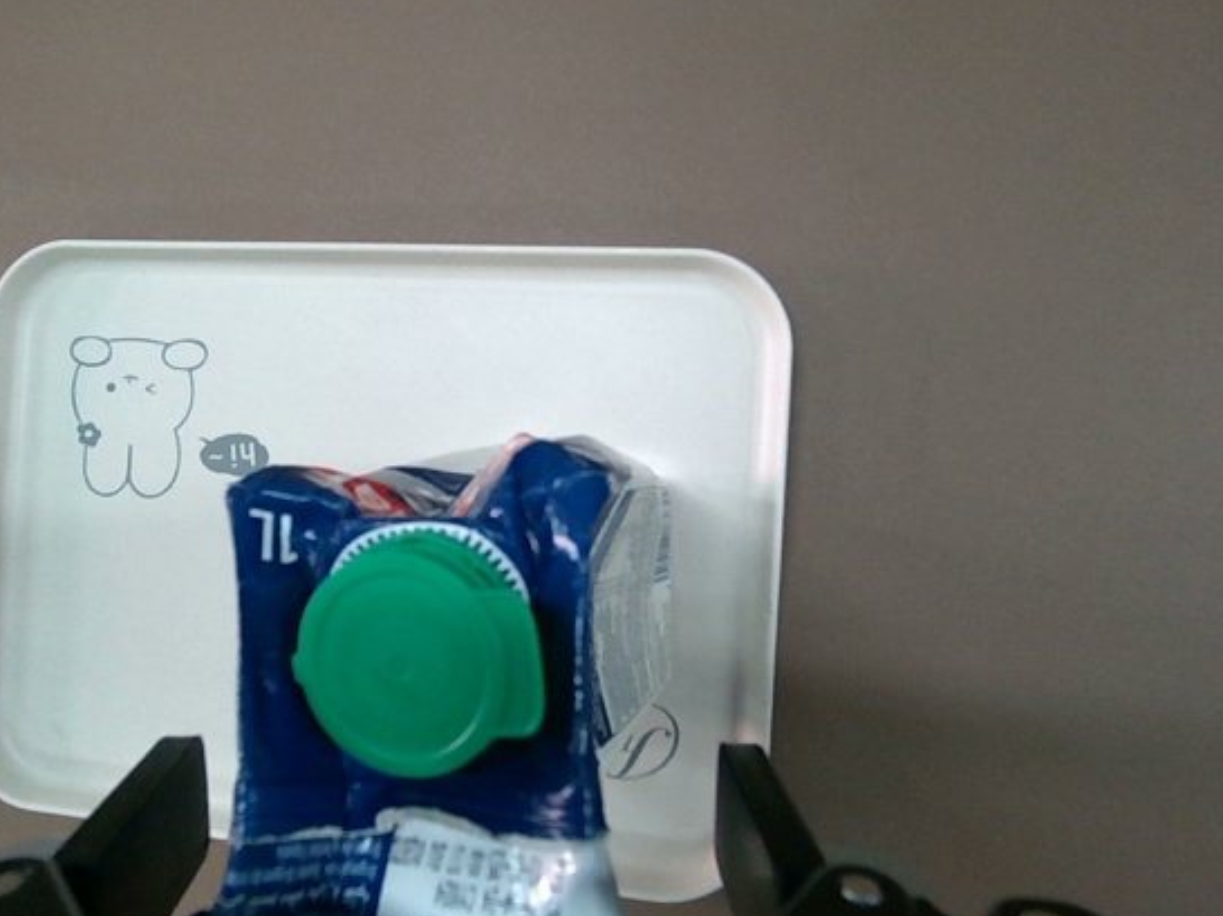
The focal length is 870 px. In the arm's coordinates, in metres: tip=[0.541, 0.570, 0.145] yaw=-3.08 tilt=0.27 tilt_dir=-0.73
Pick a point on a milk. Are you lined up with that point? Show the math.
Milk: pixel (422, 673)
Going straight down, the gripper lands at: (470, 764)
Gap right in the picture: about 0.007 m, ignoring height (the point only appears left of the landing spot because of the viewpoint)
Gap up in the picture: about 0.027 m
Picture right, in the arm's axes = (cos(yaw), sin(yaw)) = (cos(-3.08), sin(-3.08)) = (-0.998, -0.062)
Picture up, in the arm's axes = (-sin(yaw), cos(yaw)) = (0.062, -0.998)
Move = gap right * picture right + gap up * picture up = 0.007 * (-0.998, -0.062) + 0.027 * (0.062, -0.998) = (-0.005, -0.027) m
Goal = tip + move = (0.541, 0.570) + (-0.005, -0.027) = (0.536, 0.543) m
Length of the move = sqrt((-0.005)^2 + (-0.027)^2) = 0.027 m
Lined up (within 0.02 m)? 0.027 >= 0.02, so no
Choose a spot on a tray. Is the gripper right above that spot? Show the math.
Tray: pixel (390, 337)
Going straight down, the gripper lands at: (470, 764)
Gap right in the picture: about -0.066 m
Gap up in the picture: about 0.113 m
Picture right, in the arm's axes = (cos(yaw), sin(yaw)) = (cos(-3.08), sin(-3.08)) = (-0.998, -0.062)
Picture up, in the arm's axes = (-sin(yaw), cos(yaw)) = (0.062, -0.998)
Move = gap right * picture right + gap up * picture up = -0.066 * (-0.998, -0.062) + 0.113 * (0.062, -0.998) = (0.073, -0.109) m
Goal = tip + move = (0.541, 0.570) + (0.073, -0.109) = (0.614, 0.461) m
Length of the move = sqrt(0.073^2 + (-0.109)^2) = 0.131 m
Lined up (within 0.02 m)? 0.131 >= 0.02, so no
